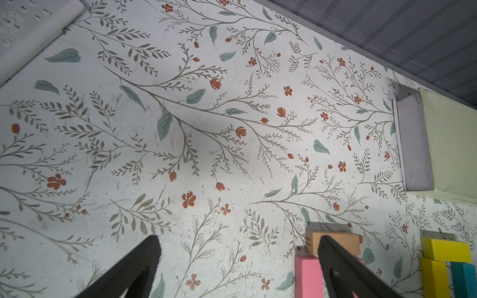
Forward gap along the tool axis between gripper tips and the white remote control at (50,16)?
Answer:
Looks like 16.2 centimeters.
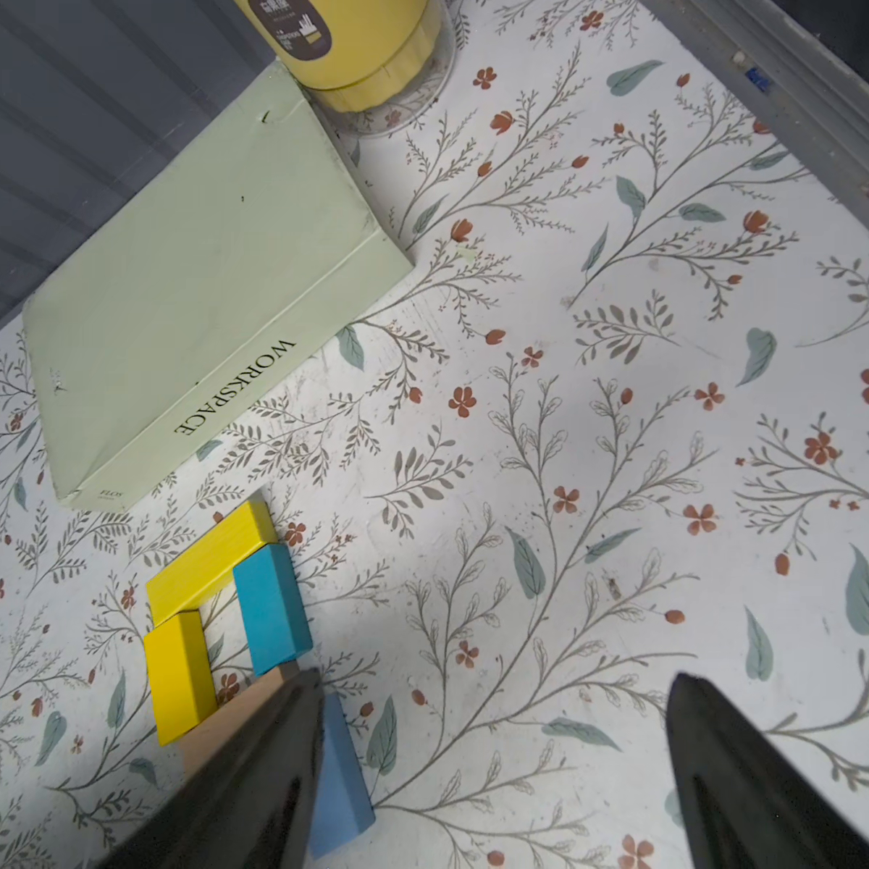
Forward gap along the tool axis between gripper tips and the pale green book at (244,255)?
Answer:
Looks like 26.0 centimeters.
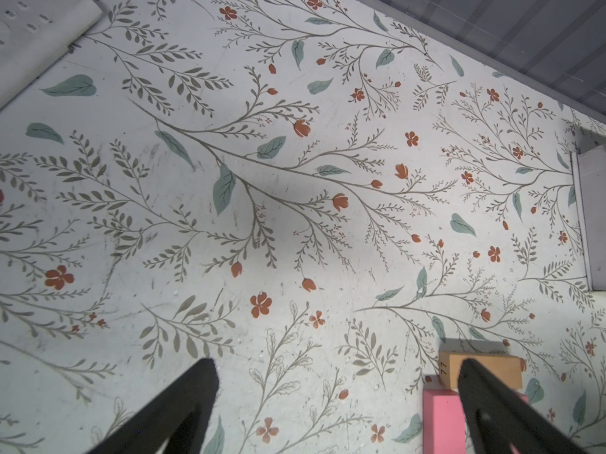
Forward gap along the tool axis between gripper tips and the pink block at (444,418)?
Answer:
Looks like 5.0 centimeters.
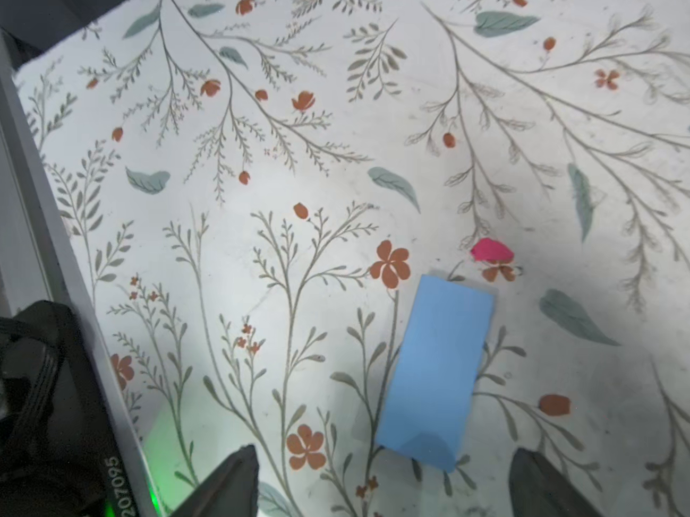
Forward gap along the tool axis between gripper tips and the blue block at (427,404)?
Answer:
Looks like 3.0 centimeters.
